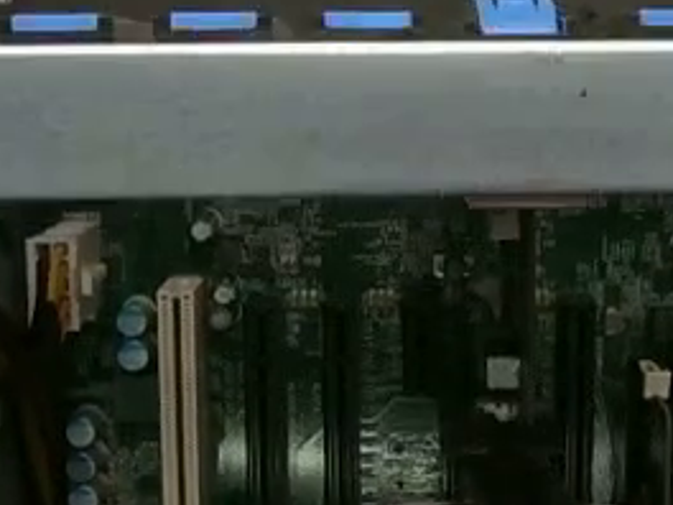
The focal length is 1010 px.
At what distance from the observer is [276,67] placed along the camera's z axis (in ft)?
0.358

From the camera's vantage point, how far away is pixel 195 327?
0.261m

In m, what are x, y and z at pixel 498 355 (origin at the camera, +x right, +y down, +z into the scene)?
(0.043, 0.027, 0.267)

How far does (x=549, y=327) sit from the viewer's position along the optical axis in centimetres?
26.6

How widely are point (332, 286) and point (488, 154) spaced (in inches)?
6.39

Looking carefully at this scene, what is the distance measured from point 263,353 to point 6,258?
6.9cm

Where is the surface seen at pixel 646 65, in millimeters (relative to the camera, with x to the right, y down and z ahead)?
(34, -20, 106)

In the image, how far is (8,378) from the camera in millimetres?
213

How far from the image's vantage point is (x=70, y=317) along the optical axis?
252 mm

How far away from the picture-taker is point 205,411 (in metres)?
0.273

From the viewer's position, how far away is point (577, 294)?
0.865ft

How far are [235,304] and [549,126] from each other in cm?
17.2

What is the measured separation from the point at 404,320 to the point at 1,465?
0.345ft

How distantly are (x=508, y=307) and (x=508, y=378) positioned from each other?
0.75 inches

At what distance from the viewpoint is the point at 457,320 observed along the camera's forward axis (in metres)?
0.267

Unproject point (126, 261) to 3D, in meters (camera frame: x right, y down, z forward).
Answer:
(-0.054, 0.002, 0.272)

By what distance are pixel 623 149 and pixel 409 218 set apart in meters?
0.157

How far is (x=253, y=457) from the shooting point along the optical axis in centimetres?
27.9
